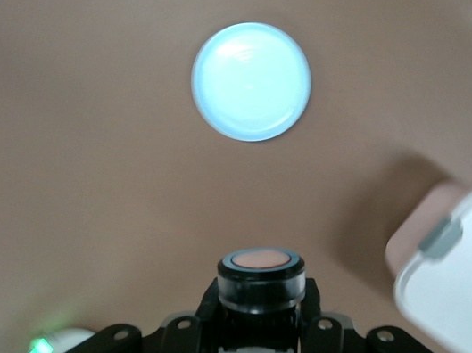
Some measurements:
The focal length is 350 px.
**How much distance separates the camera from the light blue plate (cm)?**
That's 57.1 cm.

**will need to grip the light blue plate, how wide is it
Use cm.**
Probably around 19.1 cm.

